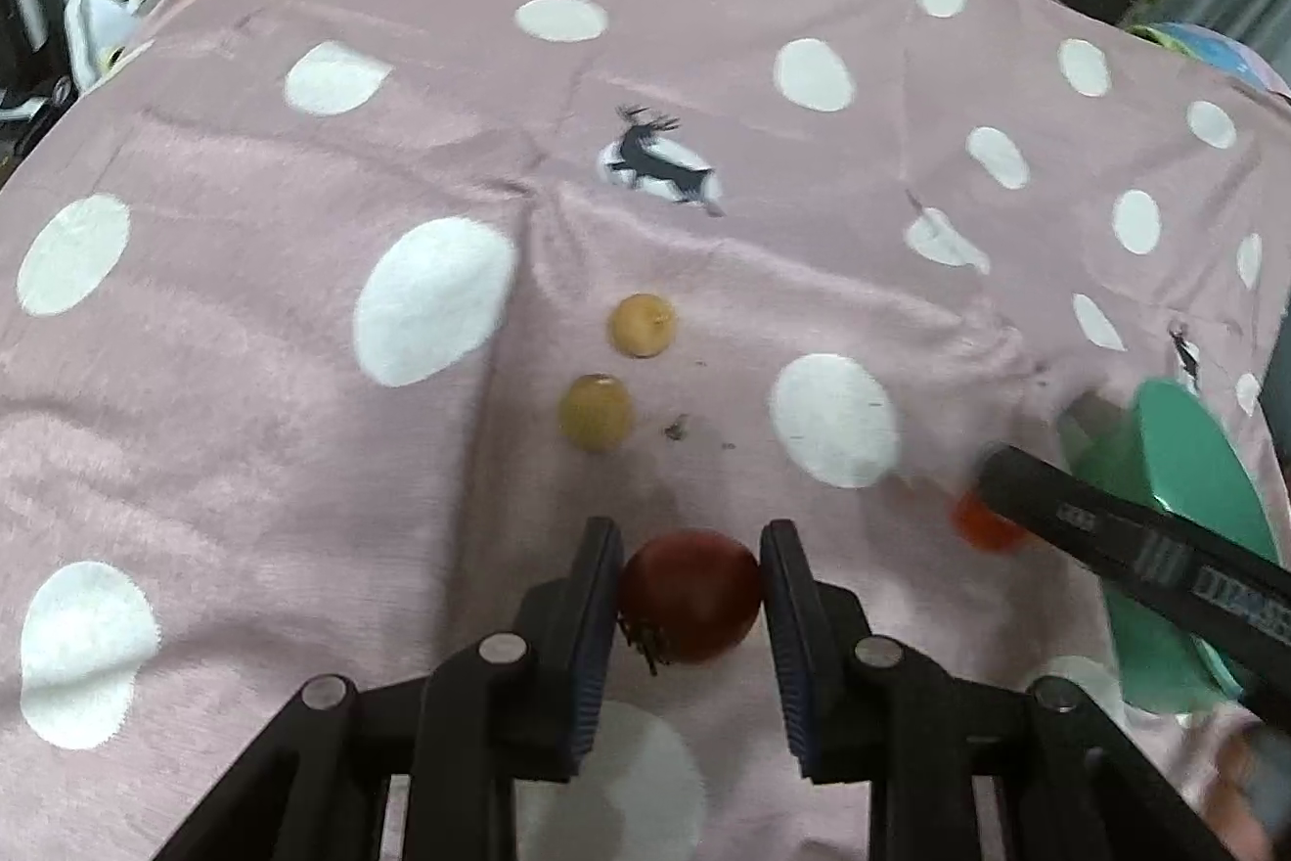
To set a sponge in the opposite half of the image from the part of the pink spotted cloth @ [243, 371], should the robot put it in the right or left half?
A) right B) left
A) right
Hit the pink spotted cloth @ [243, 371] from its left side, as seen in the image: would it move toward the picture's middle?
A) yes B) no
A) yes
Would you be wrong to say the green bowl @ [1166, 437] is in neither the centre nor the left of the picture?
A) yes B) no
B) no
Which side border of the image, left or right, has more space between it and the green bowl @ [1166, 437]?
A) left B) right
A) left
